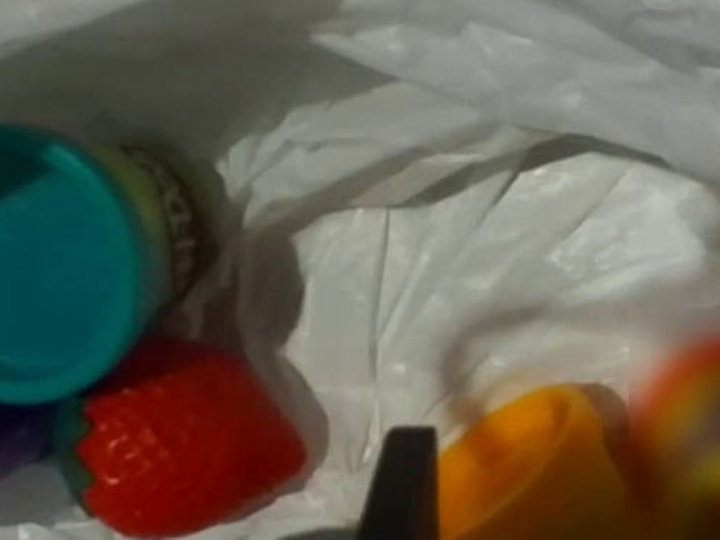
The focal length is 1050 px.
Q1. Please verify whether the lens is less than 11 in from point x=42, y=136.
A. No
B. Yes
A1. B

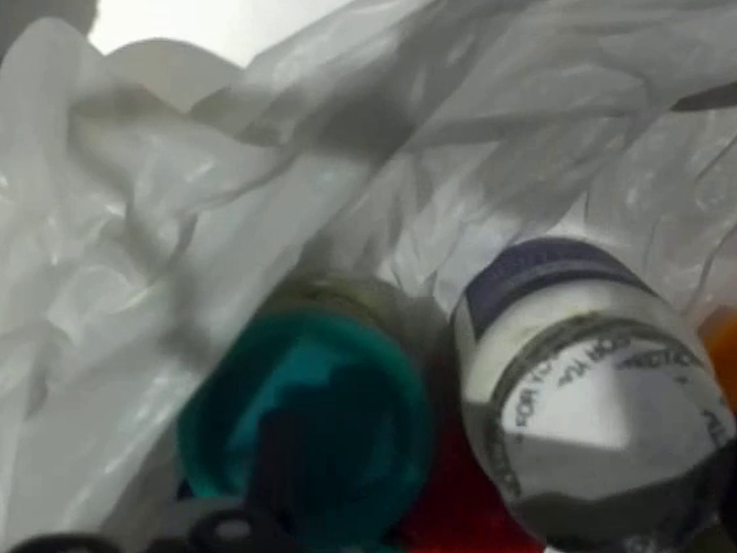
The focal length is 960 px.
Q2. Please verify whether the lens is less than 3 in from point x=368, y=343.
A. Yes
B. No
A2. B

